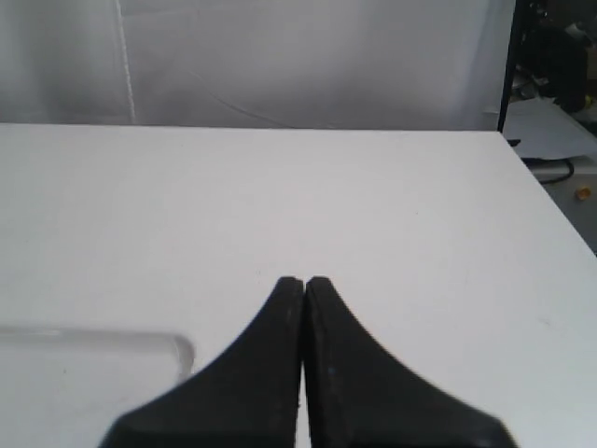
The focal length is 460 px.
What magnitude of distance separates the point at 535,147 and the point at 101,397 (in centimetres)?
90.5

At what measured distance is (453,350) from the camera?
1.152 feet

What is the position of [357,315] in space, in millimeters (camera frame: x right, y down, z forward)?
(49, 90, 380)

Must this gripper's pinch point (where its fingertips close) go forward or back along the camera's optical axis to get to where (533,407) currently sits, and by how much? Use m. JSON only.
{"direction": "forward", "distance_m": 0.192}

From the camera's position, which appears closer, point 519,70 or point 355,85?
point 355,85

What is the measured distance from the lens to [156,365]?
1.107 feet

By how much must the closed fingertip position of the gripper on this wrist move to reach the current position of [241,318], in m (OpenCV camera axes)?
(-0.048, 0.058, 0.254)

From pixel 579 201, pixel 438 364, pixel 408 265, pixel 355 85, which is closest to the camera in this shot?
pixel 438 364

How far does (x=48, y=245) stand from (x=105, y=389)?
197 millimetres

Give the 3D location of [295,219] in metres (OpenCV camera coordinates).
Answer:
(-0.003, 0.015, 0.496)

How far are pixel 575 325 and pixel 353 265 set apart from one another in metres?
0.185

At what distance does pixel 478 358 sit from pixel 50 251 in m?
0.393

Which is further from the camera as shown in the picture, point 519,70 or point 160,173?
point 519,70

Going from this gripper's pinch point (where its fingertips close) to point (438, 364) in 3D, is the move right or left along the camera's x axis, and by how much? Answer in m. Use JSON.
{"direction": "right", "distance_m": 0.102}

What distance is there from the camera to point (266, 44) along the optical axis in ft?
2.438

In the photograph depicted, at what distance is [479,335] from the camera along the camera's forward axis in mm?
363

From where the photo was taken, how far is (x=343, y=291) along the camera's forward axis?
0.402 meters

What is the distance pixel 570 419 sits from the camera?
0.305 metres

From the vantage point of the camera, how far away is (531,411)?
309mm

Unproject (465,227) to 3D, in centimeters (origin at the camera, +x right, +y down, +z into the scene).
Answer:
(17.6, 2.3, 48.6)

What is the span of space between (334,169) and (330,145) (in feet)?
0.247

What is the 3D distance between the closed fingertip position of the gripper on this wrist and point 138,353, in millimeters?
267

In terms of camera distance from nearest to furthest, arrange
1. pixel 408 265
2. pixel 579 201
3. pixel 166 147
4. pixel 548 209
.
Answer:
pixel 408 265 → pixel 548 209 → pixel 166 147 → pixel 579 201

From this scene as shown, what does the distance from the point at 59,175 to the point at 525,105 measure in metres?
1.028

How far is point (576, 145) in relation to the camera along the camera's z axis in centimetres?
94.3

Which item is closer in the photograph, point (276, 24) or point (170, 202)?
point (170, 202)

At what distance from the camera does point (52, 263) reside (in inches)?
16.95
